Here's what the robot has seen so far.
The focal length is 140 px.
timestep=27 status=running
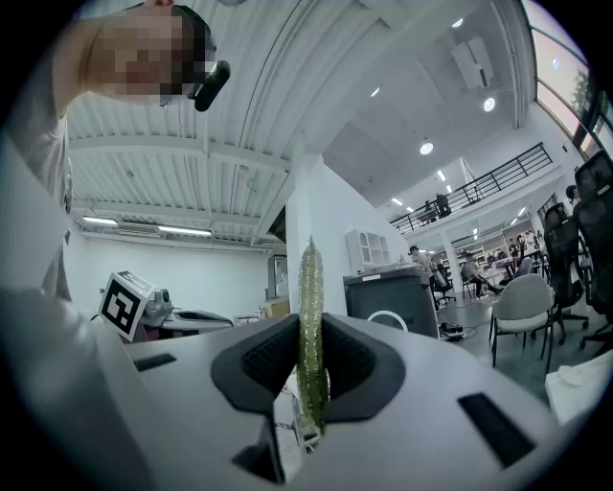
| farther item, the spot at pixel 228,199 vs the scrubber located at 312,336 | The spot at pixel 228,199 |
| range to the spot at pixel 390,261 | 2.91 m |
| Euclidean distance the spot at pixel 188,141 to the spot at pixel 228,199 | 1.32 m |
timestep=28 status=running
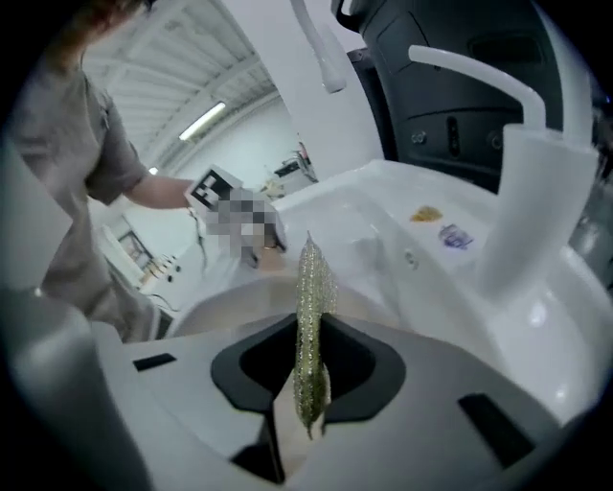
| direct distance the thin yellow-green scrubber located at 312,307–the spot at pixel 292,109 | 0.51 m |
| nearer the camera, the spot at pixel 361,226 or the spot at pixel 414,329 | The spot at pixel 414,329 |
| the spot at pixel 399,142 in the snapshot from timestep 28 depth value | 0.37 m |
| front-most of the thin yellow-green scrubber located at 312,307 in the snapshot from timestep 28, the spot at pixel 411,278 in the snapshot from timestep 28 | The thin yellow-green scrubber located at 312,307 in the snapshot from timestep 28 |
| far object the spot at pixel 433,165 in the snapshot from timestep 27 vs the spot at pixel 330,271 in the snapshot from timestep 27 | The spot at pixel 433,165 in the snapshot from timestep 27 |
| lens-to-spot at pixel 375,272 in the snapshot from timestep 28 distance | 0.28 m |
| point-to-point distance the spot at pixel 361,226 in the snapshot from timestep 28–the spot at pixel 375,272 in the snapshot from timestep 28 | 0.10 m |
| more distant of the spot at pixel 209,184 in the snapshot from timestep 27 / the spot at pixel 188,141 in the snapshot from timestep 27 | The spot at pixel 209,184 in the snapshot from timestep 27 |
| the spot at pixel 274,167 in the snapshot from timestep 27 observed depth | 1.63 m |
